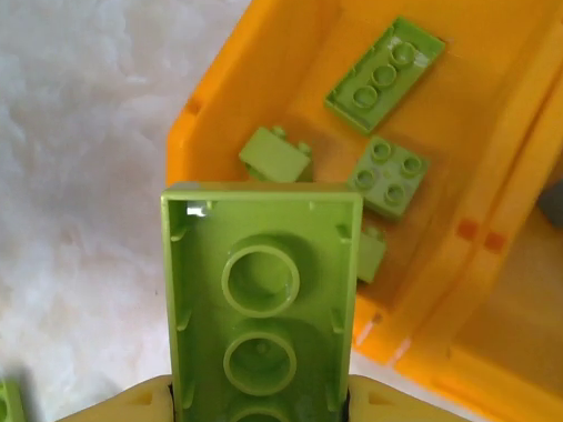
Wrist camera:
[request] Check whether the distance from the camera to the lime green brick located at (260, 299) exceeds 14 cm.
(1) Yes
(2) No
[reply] 2
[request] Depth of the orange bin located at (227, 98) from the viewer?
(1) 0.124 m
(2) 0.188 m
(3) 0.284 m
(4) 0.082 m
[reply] 2
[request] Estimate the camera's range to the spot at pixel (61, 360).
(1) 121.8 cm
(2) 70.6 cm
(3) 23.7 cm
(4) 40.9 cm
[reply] 3
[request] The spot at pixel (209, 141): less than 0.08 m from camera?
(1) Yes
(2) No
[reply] 2
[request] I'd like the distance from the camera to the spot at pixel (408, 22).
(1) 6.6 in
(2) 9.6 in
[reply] 2
